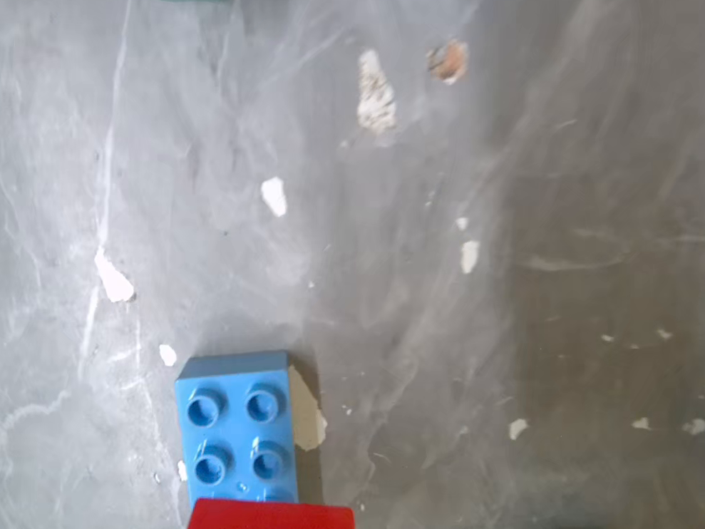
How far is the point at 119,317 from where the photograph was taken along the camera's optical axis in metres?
0.14

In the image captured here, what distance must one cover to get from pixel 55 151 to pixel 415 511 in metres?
0.16

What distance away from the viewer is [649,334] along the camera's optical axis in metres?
0.17

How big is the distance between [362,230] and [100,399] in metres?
0.10

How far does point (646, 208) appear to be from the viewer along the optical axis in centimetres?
16.3

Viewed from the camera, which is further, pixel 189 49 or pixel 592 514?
pixel 592 514

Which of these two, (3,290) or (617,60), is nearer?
(3,290)

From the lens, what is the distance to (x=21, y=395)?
135 millimetres

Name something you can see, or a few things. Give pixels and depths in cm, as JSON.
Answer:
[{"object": "tabletop", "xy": [2, 183], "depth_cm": 13.0}, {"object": "long blue brick", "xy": [237, 427], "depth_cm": 13.0}]

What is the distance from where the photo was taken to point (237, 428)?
130 mm

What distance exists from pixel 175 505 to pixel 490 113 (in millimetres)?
150

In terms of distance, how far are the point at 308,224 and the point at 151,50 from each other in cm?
6.4

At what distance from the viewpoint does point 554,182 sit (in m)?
0.16

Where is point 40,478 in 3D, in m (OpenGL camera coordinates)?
(-0.104, -0.067, -0.139)

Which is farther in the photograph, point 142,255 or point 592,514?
point 592,514

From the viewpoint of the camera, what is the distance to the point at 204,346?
5.68 inches

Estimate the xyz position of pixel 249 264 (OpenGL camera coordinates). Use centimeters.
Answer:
(-3.2, 0.0, -14.4)

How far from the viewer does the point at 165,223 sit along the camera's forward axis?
13.9 cm
